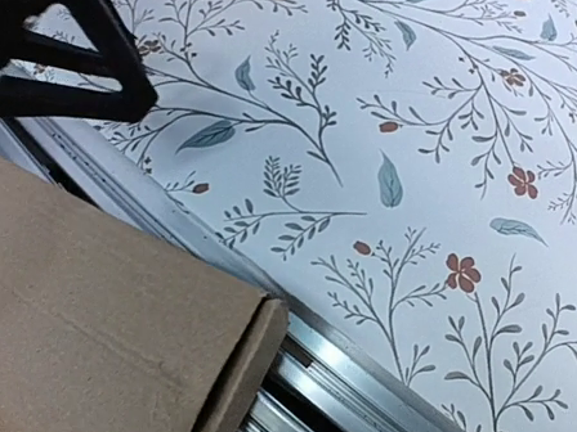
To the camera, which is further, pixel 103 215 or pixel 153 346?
pixel 103 215

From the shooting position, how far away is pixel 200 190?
0.224 metres

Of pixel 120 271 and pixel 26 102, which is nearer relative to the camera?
pixel 26 102

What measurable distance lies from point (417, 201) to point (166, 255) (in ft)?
0.402

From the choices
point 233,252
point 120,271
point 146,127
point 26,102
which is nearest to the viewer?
point 26,102

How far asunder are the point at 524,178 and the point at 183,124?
190 mm

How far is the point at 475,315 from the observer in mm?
185

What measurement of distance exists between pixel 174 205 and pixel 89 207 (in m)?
0.060

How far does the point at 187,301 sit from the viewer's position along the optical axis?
0.486 feet

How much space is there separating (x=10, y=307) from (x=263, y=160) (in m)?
0.141

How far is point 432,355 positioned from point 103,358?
136 millimetres

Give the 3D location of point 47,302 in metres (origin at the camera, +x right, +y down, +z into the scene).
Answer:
(-0.093, 0.032, 0.149)

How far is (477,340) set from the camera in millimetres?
181

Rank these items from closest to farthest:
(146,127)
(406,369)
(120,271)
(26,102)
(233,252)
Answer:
(26,102) < (120,271) < (406,369) < (233,252) < (146,127)

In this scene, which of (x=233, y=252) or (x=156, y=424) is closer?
(x=156, y=424)

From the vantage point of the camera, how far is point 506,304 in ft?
0.609

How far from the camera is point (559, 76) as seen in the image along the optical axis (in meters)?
0.234

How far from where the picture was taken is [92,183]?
0.769ft

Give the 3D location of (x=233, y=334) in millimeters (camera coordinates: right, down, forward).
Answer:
(-18, 40, 142)

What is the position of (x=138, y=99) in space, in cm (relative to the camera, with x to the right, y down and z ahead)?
(-5.6, -4.4, 15.5)

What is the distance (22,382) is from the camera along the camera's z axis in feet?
0.444

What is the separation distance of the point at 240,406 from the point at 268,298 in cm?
4.3

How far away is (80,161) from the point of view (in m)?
0.241
